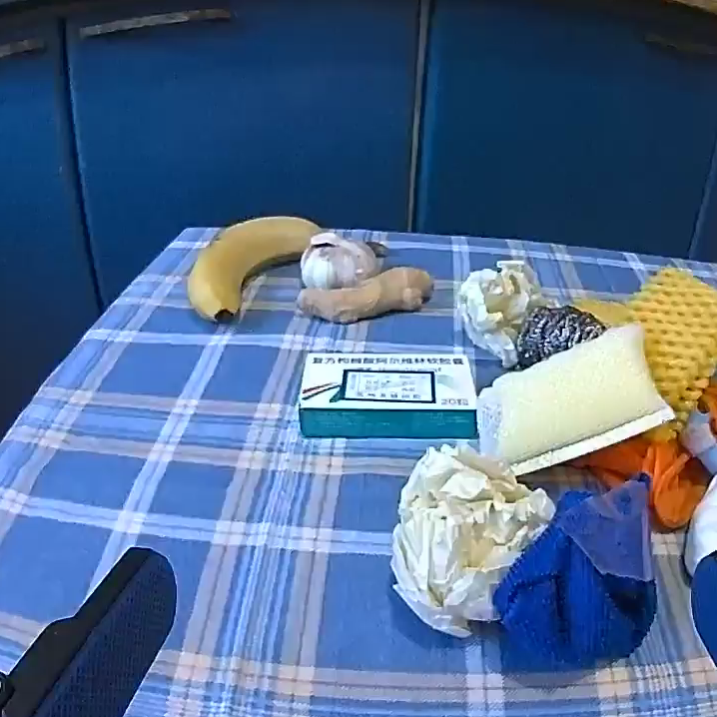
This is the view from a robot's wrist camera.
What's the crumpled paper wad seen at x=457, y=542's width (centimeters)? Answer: 4.5 cm
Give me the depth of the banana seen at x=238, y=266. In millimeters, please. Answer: 416 mm
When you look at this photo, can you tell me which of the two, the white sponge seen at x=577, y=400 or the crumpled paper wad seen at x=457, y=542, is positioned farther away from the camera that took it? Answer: the white sponge
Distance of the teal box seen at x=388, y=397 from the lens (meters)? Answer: 0.309 m
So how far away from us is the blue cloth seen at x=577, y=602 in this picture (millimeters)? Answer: 199 mm
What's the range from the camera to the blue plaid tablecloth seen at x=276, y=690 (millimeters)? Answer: 193 mm
